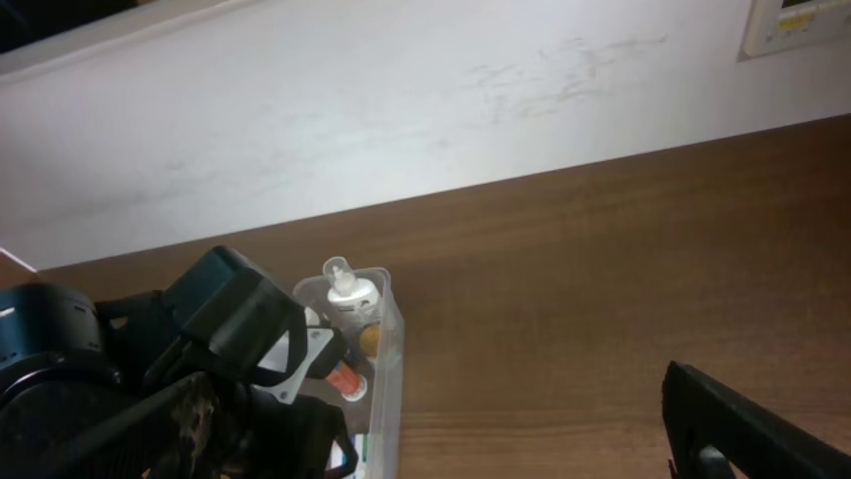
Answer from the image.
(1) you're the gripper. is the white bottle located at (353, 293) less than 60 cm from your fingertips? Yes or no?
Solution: yes
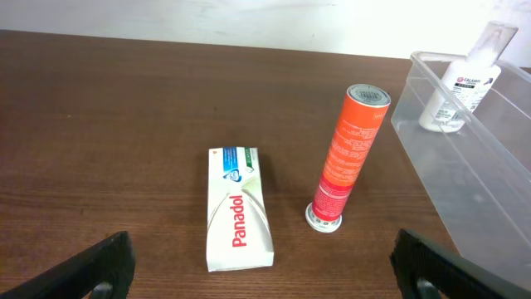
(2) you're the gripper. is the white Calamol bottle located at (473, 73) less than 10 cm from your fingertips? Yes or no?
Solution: no
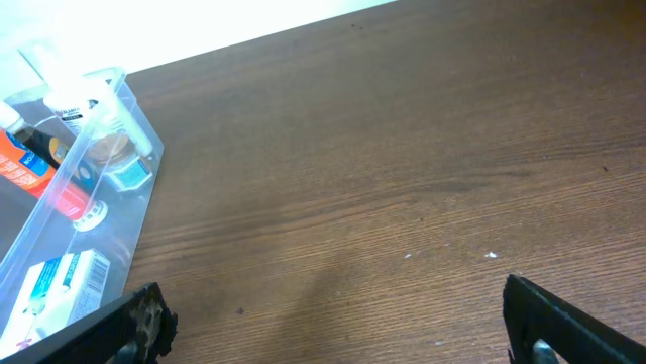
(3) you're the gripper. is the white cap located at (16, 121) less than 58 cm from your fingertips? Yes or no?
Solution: yes
